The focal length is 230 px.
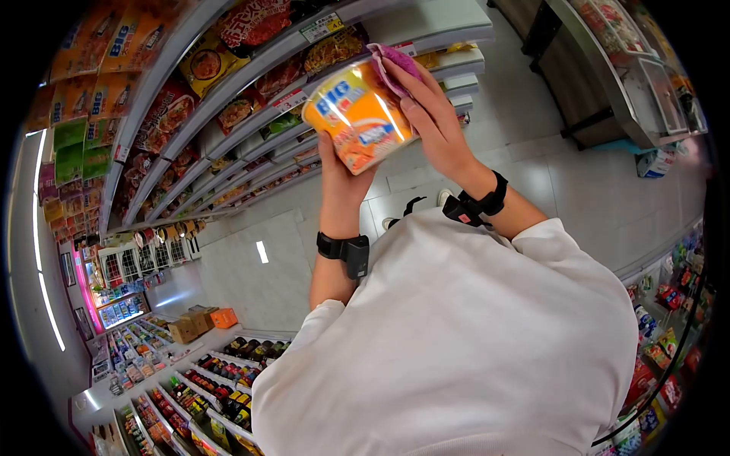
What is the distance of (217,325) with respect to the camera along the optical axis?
1.904m

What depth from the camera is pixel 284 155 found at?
907 mm

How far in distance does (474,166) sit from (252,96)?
0.536 m

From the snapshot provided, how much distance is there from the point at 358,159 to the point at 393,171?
1145mm

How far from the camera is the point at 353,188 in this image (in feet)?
1.098

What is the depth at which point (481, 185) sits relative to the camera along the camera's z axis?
272mm

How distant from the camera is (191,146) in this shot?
22.25 inches

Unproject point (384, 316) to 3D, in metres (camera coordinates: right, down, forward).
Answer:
(0.022, 0.102, 0.262)

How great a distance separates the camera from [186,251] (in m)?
1.855

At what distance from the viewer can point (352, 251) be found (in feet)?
1.112

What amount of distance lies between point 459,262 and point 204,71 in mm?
533

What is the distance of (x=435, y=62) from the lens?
1.579 feet

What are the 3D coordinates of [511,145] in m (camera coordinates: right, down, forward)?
(0.815, -0.471, 1.058)

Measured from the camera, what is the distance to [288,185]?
139.5cm

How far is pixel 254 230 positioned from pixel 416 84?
6.538ft

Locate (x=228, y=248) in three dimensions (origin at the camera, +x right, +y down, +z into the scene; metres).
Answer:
(-1.306, 0.172, 1.951)
